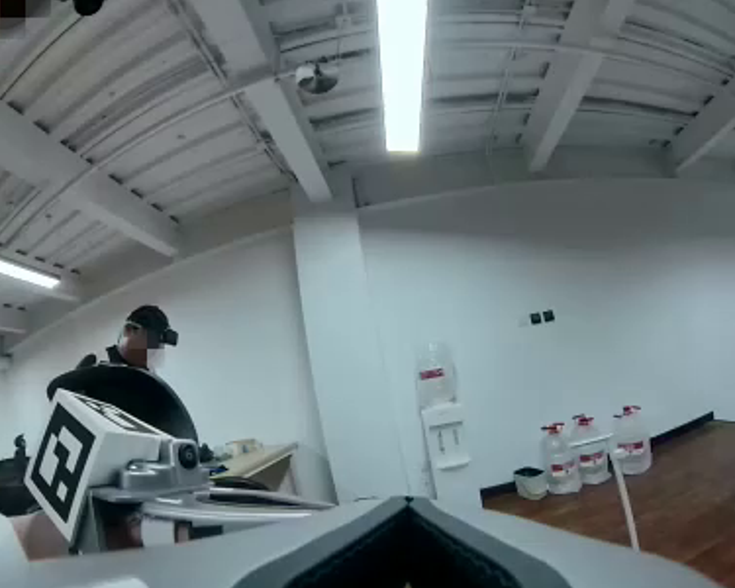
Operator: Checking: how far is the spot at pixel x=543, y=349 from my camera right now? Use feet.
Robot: I'd say 7 feet.
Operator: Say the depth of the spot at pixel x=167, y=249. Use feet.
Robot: The depth is 9 feet.
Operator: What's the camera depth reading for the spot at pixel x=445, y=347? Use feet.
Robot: 7 feet.
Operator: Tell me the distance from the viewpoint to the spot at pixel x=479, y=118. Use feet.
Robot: Depth: 7 feet.
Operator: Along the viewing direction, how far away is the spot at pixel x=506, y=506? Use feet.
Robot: Looks like 5 feet.
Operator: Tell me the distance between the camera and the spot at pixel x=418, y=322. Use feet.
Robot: Close to 8 feet.
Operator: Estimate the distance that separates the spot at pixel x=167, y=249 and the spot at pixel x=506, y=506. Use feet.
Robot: Straight line: 12 feet.
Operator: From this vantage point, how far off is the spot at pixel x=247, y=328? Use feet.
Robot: Its depth is about 8 feet.
